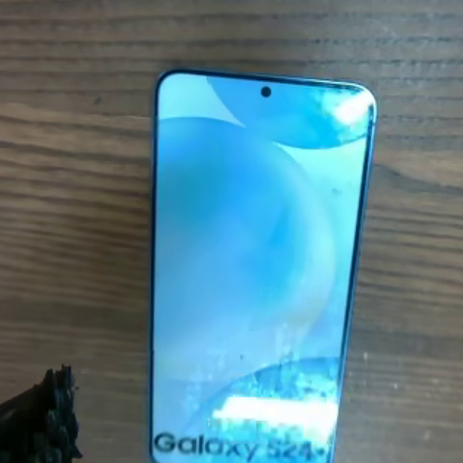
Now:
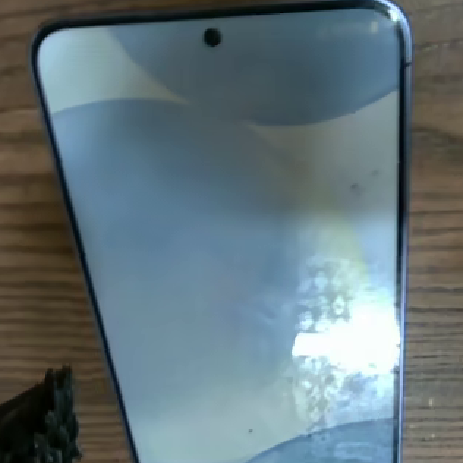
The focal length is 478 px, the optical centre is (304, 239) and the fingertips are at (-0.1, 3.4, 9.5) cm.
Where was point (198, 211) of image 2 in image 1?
[237, 194]
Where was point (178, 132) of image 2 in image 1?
[234, 143]
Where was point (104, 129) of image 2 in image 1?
[191, 135]
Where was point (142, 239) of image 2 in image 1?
[196, 208]
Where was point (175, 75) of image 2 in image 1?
[240, 109]
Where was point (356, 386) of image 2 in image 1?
[317, 331]
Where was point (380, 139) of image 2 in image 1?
[353, 166]
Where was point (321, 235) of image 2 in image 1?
[310, 221]
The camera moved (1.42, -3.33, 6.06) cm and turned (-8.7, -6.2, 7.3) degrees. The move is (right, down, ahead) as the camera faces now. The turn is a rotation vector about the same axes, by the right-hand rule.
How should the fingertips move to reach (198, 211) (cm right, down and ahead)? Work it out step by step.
Same point in image 1: (237, 194)
Lens distortion: small
Without the rotation = (237, 194) rotated by (8.7, 6.2, -7.3) degrees = (278, 126)
Parallax in y = 126 - 211 = -85 px
Pixels from centre = 126 - 239 = -113 px
Depth = (focal length * move down - pixels from centre * move ahead) / parallax = (478 * (-3.33) - (-113) * 6.06) / (-85) = (-1591.74 - (-684.78)) / (-85) = -906.96 / (-85) = 10.7 cm
Right of the camera = (x - centre x) * depth / focal length = (198 - 304) * 10.7 / 478 = -2.4 cm
Down from the camera = (y - centre y) * depth / focal length = (211 - 239) * 10.7 / 478 = -0.6 cm
Offset = (right, down, depth) - fingertips = (-2.4, -0.6, 10.7) - (-0.1, 3.4, 9.5) = (-2.3, -4.0, 1.2) cm
Would closing now pinch that exact spot? no
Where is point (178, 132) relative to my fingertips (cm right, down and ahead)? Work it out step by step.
Same point in image 1: (234, 143)
Lens distortion: small
Without the rotation = (234, 143) rotated by (8.7, 6.2, -7.3) degrees = (268, 73)
Parallax in x = 268 - 178 = 90 px
Pixels from centre = 268 - 304 = -36 px
Depth = (focal length * move right - pixels from centre * move ahead) / parallax = (478 * 1.42 - (-36) * 6.06) / 90 = (678.76 - (-218.16)) / 90 = 896.92 / 90 = 10.0 cm
Right of the camera = (x - centre x) * depth / focal length = (178 - 304) * 10.0 / 478 = -2.6 cm
Down from the camera = (y - centre y) * depth / focal length = (132 - 239) * 10.0 / 478 = -2.2 cm
Offset = (right, down, depth) - fingertips = (-2.6, -2.2, 10.0) - (-0.1, 3.4, 9.5) = (-2.5, -5.6, 0.5) cm
Would closing now pinch that exact spot? no
